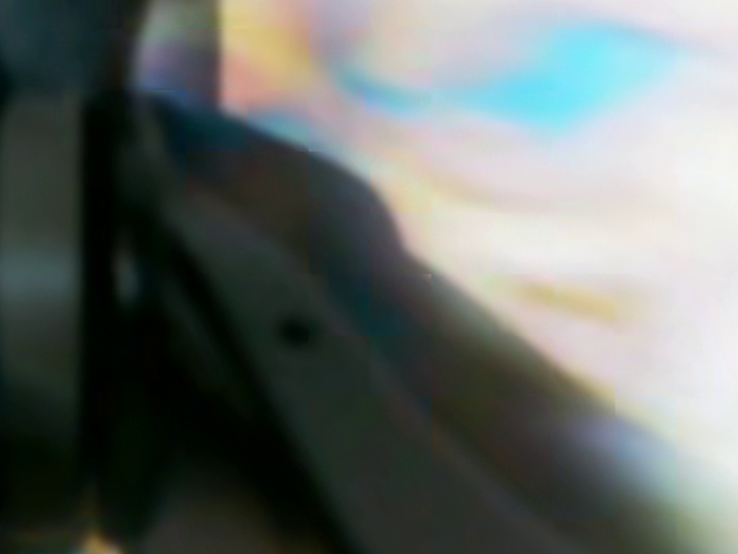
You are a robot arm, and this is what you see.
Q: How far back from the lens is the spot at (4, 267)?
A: 3 in.
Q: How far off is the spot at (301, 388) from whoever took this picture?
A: 3 in.
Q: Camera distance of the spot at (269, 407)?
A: 3 in.
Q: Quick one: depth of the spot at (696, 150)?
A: 4 in.
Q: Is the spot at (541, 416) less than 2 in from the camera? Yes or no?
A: No.
